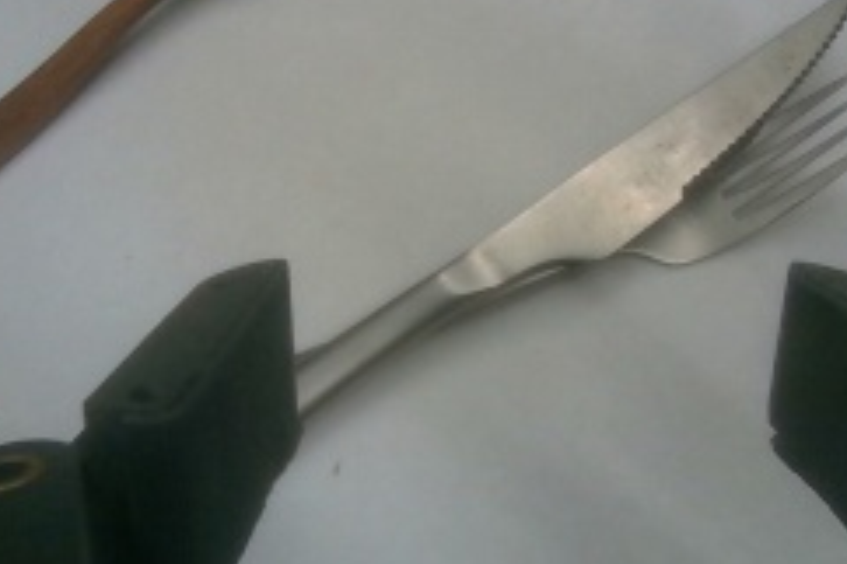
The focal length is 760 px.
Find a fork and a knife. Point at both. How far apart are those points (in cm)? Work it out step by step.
Fork: pixel (806, 141), depth ≈ 19.7 cm
Knife: pixel (593, 215), depth ≈ 18.0 cm
Offset across the image ≈ 6.2 cm
Depth offset = 19.7 - 18.0 = 1.7 cm
Distance = √(offset across the image² + depth offset²) = √(6.2² + 1.7²) = 6.4 cm
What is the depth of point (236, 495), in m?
0.076
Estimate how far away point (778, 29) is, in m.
0.209
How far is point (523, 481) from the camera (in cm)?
17.4
